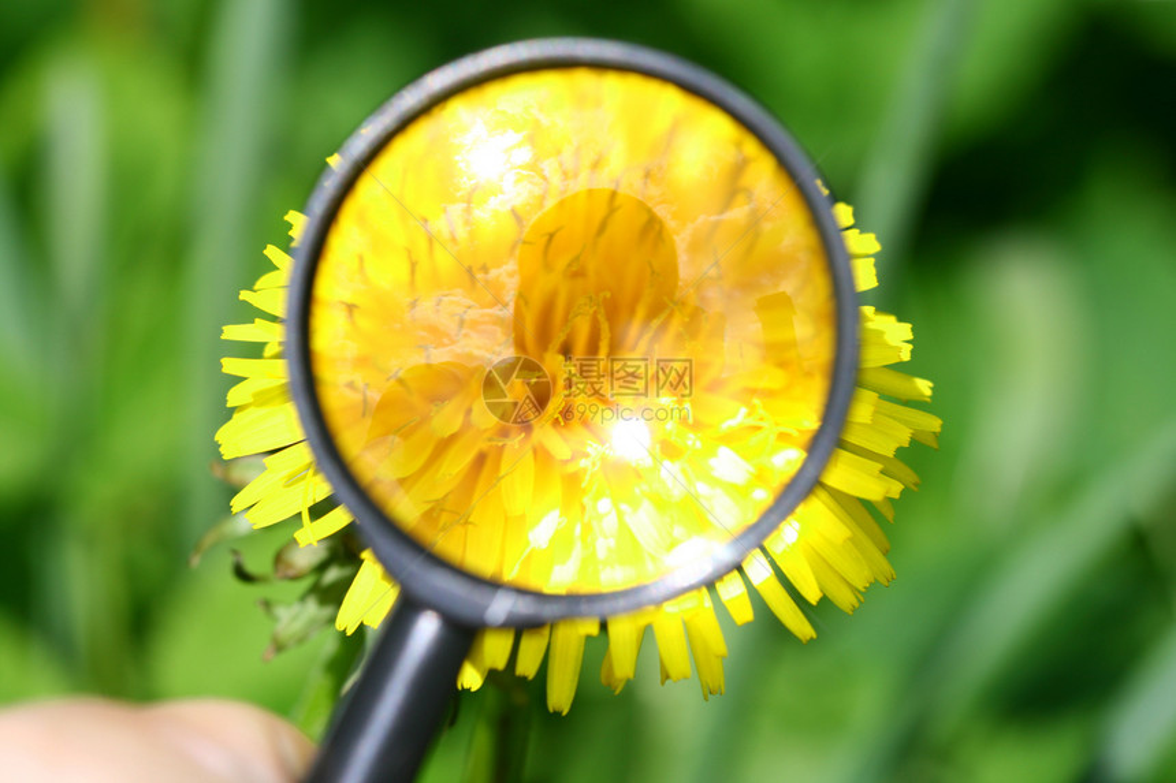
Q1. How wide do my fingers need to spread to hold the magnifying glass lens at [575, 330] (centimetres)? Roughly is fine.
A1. 4 centimetres

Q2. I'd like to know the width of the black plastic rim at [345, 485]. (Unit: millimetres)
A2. 38 millimetres

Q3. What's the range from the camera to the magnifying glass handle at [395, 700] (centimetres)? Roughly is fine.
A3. 8 centimetres

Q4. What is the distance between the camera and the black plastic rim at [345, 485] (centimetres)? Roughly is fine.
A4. 9 centimetres

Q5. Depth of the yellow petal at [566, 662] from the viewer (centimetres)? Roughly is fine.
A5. 10 centimetres

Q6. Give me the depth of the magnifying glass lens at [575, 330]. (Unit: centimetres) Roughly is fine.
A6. 10 centimetres

